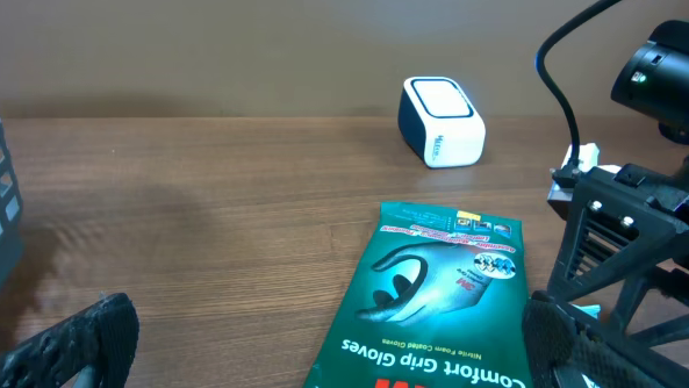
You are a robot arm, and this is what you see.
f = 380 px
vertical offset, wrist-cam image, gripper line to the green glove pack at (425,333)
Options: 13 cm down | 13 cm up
13 cm down
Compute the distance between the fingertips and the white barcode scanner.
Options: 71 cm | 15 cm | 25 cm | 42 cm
42 cm
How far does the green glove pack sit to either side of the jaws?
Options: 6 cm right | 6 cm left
6 cm right
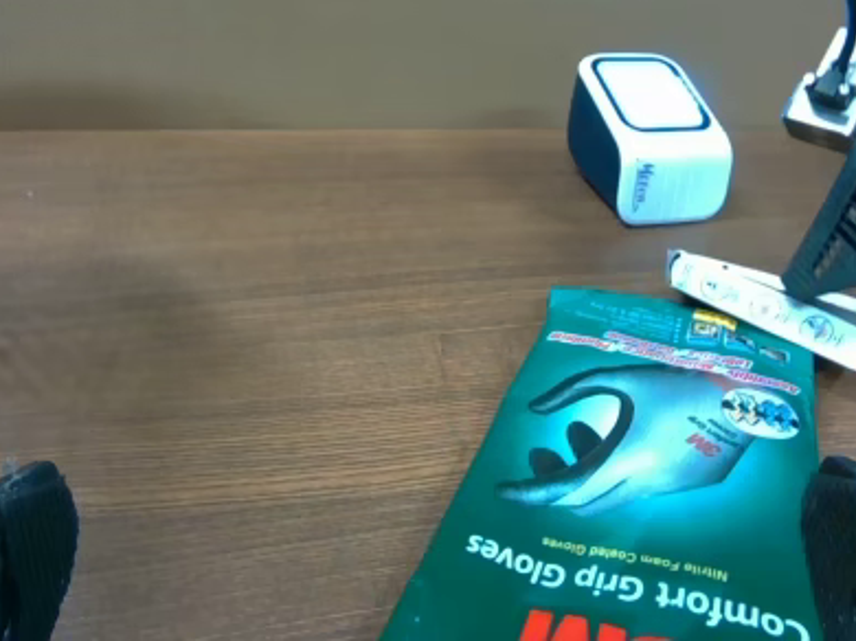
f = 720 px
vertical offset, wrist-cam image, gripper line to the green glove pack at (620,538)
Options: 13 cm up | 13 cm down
13 cm down
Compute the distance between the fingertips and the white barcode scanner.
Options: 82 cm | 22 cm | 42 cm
42 cm
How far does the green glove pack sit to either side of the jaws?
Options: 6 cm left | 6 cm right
6 cm right
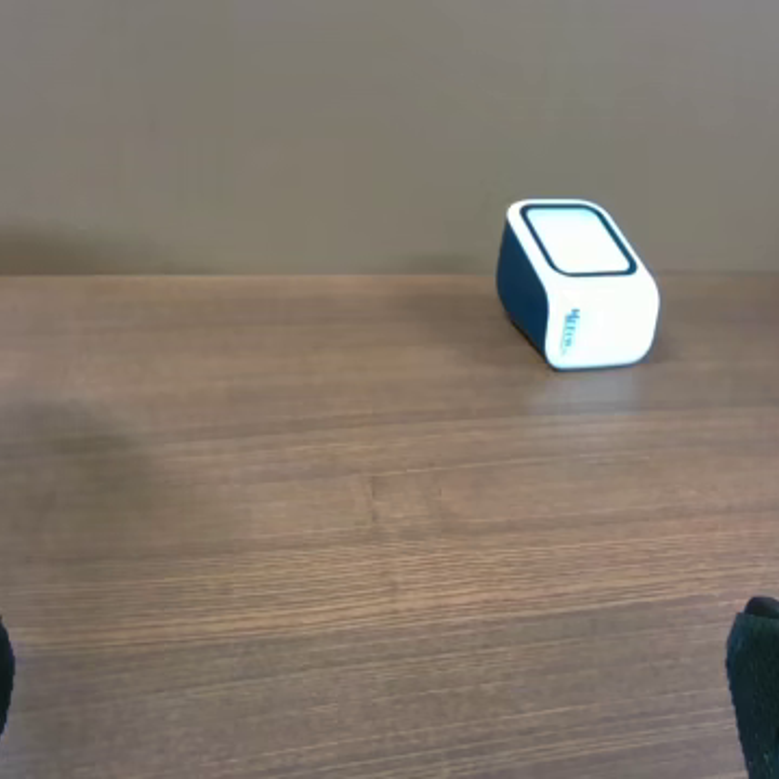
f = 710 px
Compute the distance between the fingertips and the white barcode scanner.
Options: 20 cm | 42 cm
42 cm
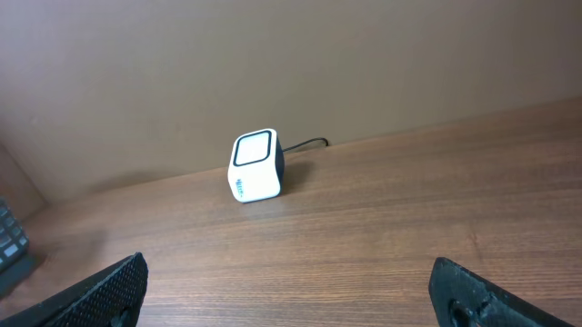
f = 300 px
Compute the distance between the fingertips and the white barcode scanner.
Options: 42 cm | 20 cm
42 cm
